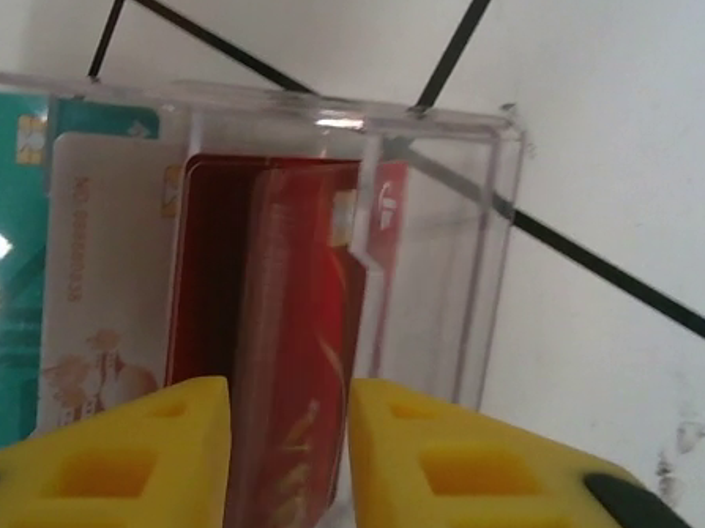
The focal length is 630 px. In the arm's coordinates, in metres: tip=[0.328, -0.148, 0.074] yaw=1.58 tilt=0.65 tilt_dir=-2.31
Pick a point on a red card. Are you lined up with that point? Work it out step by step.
Red card: pixel (306, 333)
Going straight down, the gripper lands at: (361, 354)
Gap right in the picture ≈ -0.010 m
Gap up in the picture ≈ 0.003 m
Picture right, in the arm's axes = (cos(yaw), sin(yaw)) = (cos(1.58), sin(1.58)) = (-0.009, 1.000)
Picture up, in the arm's axes = (-sin(yaw), cos(yaw)) = (-1.000, -0.009)
Move = gap right × picture right + gap up × picture up = -0.010 × (-0.009, 1.000) + 0.003 × (-1.000, -0.009) = (-0.003, -0.010) m
Goal = tip + move = (0.328, -0.148) + (-0.003, -0.010) = (0.325, -0.158) m
Length of the move = √((-0.003)² + (-0.010)²) = 0.010 m
Lined up (within 0.02 m)? 0.010 < 0.02, so yes
